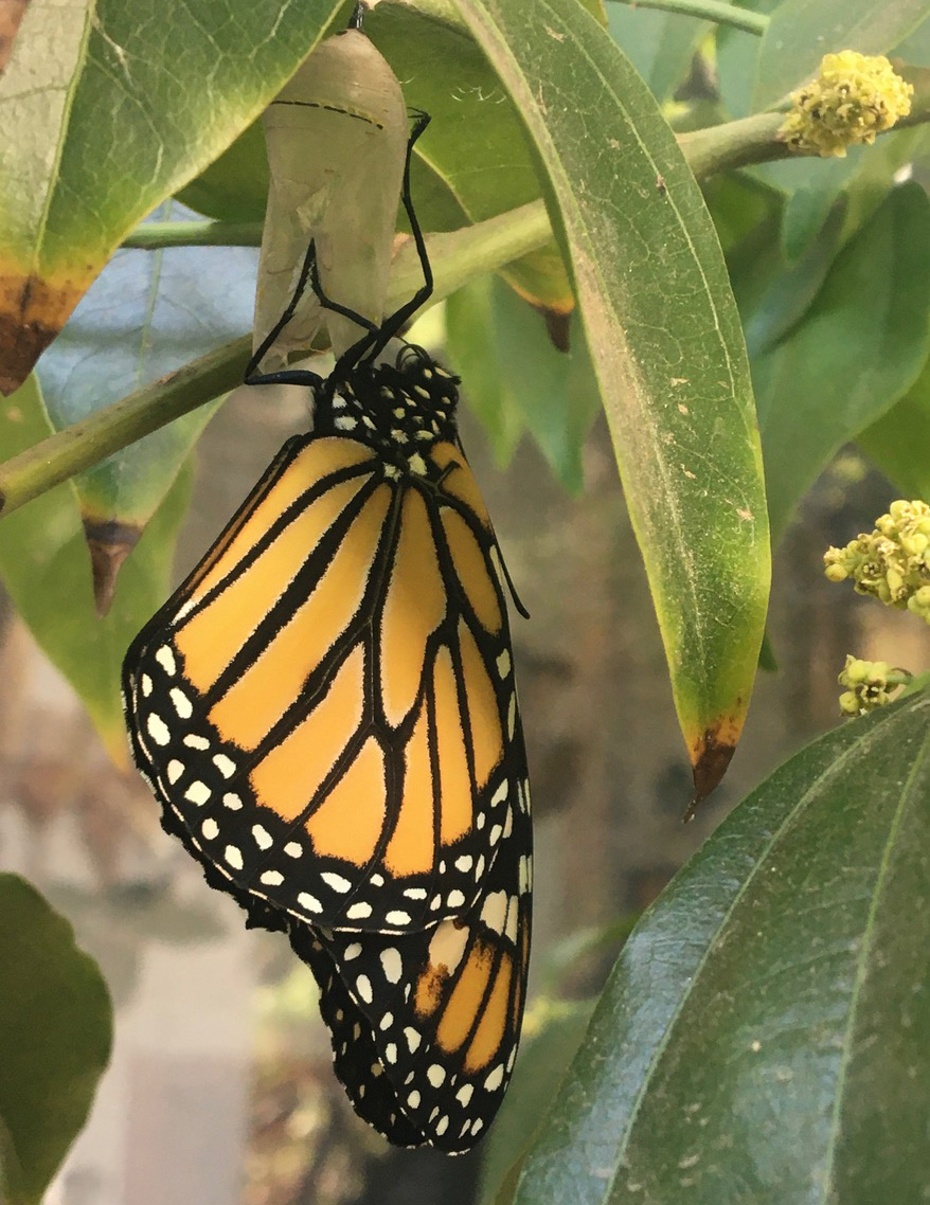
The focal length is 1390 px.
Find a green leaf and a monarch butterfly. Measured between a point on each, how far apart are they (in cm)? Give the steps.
Green leaf: at (135, 356), depth: about 13.0 cm
Monarch butterfly: at (361, 736), depth: about 10.5 cm
Offset in the image plane: about 4.1 cm
Depth offset = 13.0 - 10.5 = 2.5 cm
Total distance = sqrt(offset in the image plane^2 + depth offset^2) = sqrt(4.1^2 + 2.5^2) = 4.8 cm
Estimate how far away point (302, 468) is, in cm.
10.2
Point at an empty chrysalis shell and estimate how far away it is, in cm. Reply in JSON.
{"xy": [331, 192], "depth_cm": 9.0}
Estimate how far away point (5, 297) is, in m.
0.071
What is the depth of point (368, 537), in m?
0.106
